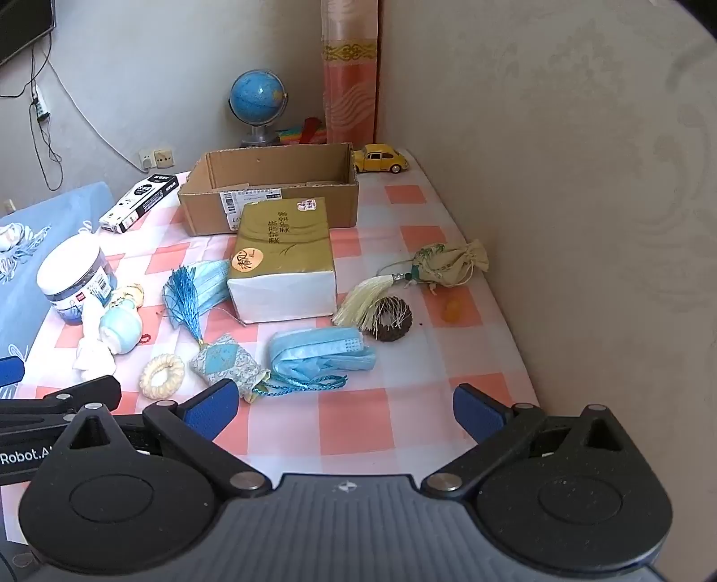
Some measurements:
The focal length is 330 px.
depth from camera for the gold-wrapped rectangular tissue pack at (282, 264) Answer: 28.4 centimeters
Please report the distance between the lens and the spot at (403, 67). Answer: 57.2 centimeters
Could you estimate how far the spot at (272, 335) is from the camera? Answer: 30.8 centimeters
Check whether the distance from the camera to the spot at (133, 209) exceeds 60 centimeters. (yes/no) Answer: no
